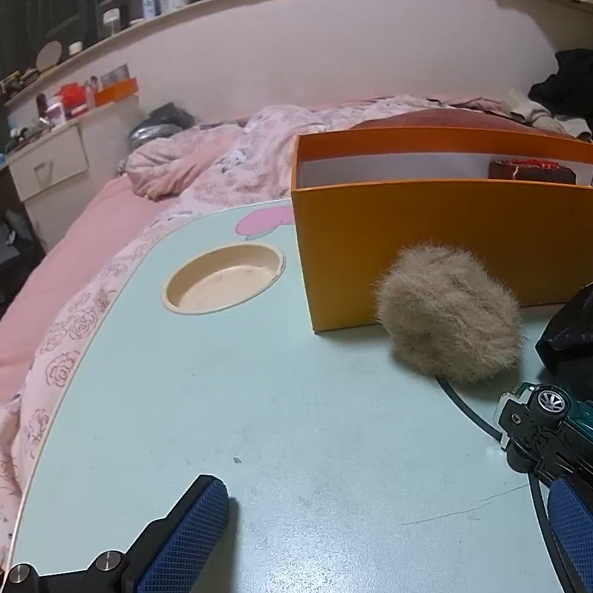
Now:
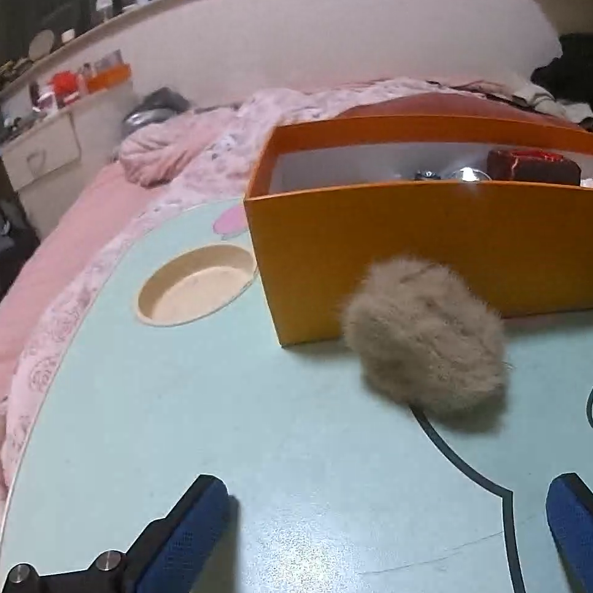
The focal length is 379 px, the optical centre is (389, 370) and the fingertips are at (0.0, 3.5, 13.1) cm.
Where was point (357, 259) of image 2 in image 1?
[388, 246]
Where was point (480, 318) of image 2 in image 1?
[498, 296]
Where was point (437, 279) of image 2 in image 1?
[461, 261]
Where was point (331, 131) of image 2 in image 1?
[352, 141]
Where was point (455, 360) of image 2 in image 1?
[478, 328]
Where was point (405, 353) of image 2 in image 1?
[435, 324]
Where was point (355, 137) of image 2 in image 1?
[373, 147]
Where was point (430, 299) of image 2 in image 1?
[455, 278]
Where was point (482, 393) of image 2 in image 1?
[501, 363]
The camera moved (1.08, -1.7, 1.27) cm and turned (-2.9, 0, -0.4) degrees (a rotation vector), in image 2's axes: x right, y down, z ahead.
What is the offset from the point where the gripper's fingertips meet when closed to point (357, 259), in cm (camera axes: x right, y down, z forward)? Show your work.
In image 1: (388, 246)
Lens distortion: small
Corrected for the turn = (388, 246) rotated by (2.9, 0, 0.4) degrees = (389, 224)
Shift in y = 224 - 259 = -35 px
Pixels from centre = 224 - 370 = -146 px
Depth = (focal length * move down - pixels from centre * move ahead) / shift = (379 * (-1.7) - (-146) * 1.27) / (-35) = (-644.3 - (-185.42)) / (-35) = -458.88 / (-35) = 13.1 cm
Right of the camera ≈ -1.1 cm
Down from the camera ≈ -4.0 cm
Offset = (right, down, depth) - fingertips = (-1.1, -4.0, 13.1) - (0.0, 3.5, 13.1) = (-1.1, -7.5, 0.0) cm
Between the fingers? no
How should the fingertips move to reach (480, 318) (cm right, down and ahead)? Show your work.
In image 1: (498, 296)
Lens distortion: small
Corrected for the turn = (498, 296) rotated by (2.9, 0, 0.4) degrees = (500, 277)
Shift in y = 277 - 318 = -41 px
Pixels from centre = 277 - 370 = -93 px
Depth = (focal length * move down - pixels from centre * move ahead) / shift = (379 * (-1.7) - (-93) * 1.27) / (-41) = (-644.3 - (-118.11)) / (-41) = -526.19 / (-41) = 12.8 cm
Right of the camera = (x - centre x) * depth / focal length = (480 - 389) * 12.8 / 379 = 3.1 cm
Down from the camera = (y - centre y) * depth / focal length = (318 - 370) * 12.8 / 379 = -1.8 cm
Offset = (right, down, depth) - fingertips = (3.1, -1.8, 12.8) - (0.0, 3.5, 13.1) = (3.1, -5.3, -0.3) cm
Between the fingers? no
